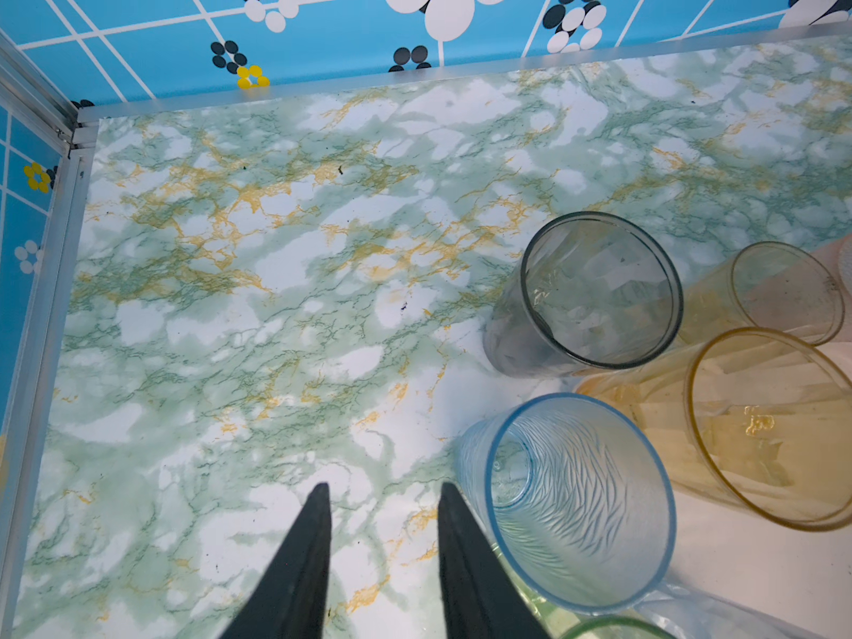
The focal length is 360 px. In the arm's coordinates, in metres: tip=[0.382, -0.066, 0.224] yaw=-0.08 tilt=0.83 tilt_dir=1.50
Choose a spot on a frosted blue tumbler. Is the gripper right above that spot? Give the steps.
Frosted blue tumbler: at (563, 480)
Spot straight below the gripper: (383, 463)
Offset right in the image ≈ 0.124 m
Offset up in the image ≈ -0.010 m
Image right, in the arm's axes = (cos(yaw), sin(yaw)) = (cos(-0.08), sin(-0.08)) = (0.997, -0.080)
Image up, in the arm's axes = (-sin(yaw), cos(yaw)) = (0.080, 0.997)
Move = offset right * image right + offset up * image up = 0.124 * (0.997, -0.080) + (-0.010) * (0.080, 0.997) = (0.123, -0.020) m
Goal = tip + move = (0.382, -0.066) + (0.123, -0.020) = (0.505, -0.086) m
Distance to move = sqrt(0.123^2 + (-0.020)^2) = 0.125 m
Lined up (within 0.02 m)? 0.125 >= 0.02, so no
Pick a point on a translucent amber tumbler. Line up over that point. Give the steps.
Translucent amber tumbler: at (776, 400)
Spot straight below the gripper: (383, 463)
Offset right in the image ≈ 0.216 m
Offset up in the image ≈ 0.030 m
Image right, in the arm's axes = (cos(yaw), sin(yaw)) = (cos(-0.08), sin(-0.08)) = (0.997, -0.080)
Image up, in the arm's axes = (-sin(yaw), cos(yaw)) = (0.080, 0.997)
Move = offset right * image right + offset up * image up = 0.216 * (0.997, -0.080) + 0.030 * (0.080, 0.997) = (0.218, 0.013) m
Goal = tip + move = (0.382, -0.066) + (0.218, 0.013) = (0.600, -0.053) m
Distance to move = sqrt(0.218^2 + 0.013^2) = 0.218 m
Lined up before the move (within 0.02 m)? 0.218 >= 0.02, so no
